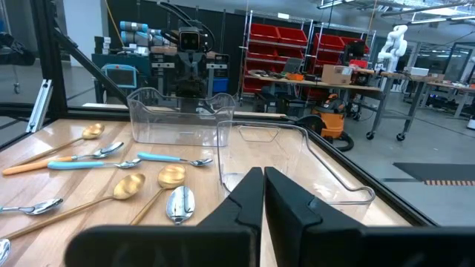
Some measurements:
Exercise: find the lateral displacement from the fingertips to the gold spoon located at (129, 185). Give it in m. 0.185 m to the left
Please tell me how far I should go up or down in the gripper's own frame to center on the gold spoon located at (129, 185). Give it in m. 0.153 m down
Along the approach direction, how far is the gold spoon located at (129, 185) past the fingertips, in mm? 225 mm
